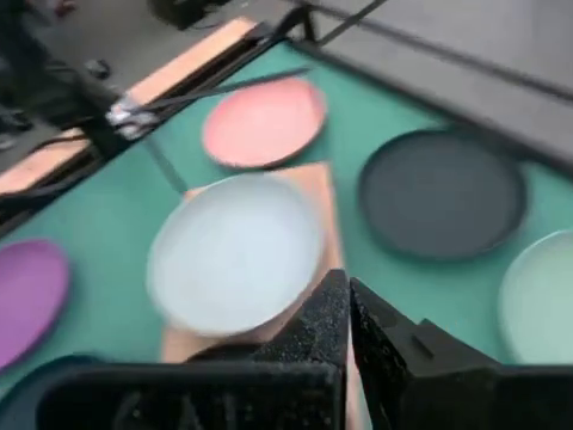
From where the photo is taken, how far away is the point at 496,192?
1.444 ft

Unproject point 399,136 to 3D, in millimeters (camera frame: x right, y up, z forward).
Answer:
(151, 104, 509)

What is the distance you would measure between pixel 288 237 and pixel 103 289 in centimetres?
26.1

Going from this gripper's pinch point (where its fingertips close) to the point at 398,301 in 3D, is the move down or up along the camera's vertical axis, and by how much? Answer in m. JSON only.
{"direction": "down", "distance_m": 0.074}

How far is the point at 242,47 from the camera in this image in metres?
0.731

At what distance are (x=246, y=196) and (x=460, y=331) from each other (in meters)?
0.284

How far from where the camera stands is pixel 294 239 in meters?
0.440

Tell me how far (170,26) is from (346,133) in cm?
259.3

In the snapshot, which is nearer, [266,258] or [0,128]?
[266,258]

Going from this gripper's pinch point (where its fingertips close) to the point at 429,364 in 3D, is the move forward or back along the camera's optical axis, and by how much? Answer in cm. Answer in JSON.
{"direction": "back", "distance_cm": 5.2}

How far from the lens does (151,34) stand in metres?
2.710

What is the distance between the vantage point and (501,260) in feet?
1.325

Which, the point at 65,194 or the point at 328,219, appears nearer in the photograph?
the point at 328,219

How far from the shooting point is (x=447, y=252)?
409 millimetres

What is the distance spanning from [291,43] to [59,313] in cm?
57.3

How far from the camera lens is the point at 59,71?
555mm

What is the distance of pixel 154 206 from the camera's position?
0.572 metres

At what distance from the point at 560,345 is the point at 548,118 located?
160.9 centimetres

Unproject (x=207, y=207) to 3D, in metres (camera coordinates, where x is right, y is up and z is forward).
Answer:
(-0.099, 0.010, 0.493)

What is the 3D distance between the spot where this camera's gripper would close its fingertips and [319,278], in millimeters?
304

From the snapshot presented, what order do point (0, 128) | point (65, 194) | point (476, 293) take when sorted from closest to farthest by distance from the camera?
point (476, 293) < point (65, 194) < point (0, 128)

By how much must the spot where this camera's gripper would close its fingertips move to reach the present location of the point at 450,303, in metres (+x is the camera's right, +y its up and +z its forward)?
(0.156, -0.073, 0.285)

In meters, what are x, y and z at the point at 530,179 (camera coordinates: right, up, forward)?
(0.292, 0.042, 0.447)

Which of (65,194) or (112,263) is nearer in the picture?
(112,263)

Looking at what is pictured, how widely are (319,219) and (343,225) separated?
71mm

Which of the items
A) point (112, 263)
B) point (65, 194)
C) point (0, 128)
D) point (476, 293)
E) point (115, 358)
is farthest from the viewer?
point (0, 128)

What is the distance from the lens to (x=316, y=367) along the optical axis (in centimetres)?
3.6
